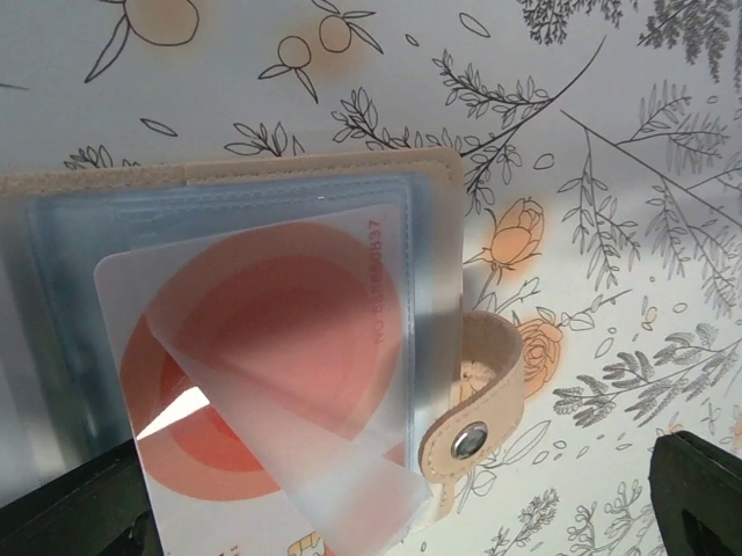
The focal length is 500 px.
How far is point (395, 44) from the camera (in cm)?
10.3
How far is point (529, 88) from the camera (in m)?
0.122
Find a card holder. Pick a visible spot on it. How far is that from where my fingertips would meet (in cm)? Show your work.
Where the fingertips would meet: pixel (418, 458), depth ≈ 9.5 cm
Card holder: pixel (159, 248), depth ≈ 8.1 cm
Ahead = object depth - fingertip depth = 8.1 - 9.5 = -1.4 cm
Right of the fingertips ≈ -4.2 cm
Down from the fingertips ≈ -3.9 cm
Straight-line distance = sqrt(ahead^2 + right^2 + down^2) = sqrt((-1.4)^2 + (-4.2)^2 + (-3.9)^2) = 5.9 cm
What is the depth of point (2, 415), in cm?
8.1
